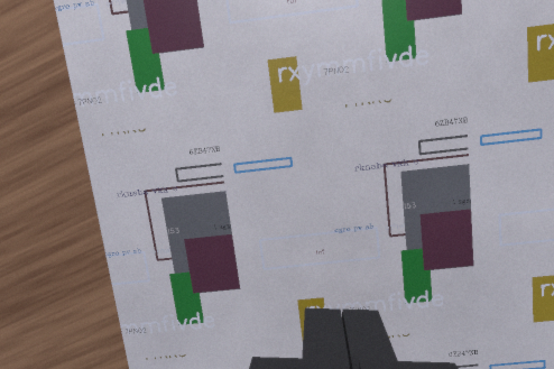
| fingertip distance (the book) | 45mm |
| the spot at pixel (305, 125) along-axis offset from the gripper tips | 8mm |
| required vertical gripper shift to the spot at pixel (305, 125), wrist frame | 63mm up |
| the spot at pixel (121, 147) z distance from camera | 109mm |
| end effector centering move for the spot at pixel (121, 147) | 70mm to the left, then 56mm up |
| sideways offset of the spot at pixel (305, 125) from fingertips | 11mm to the left |
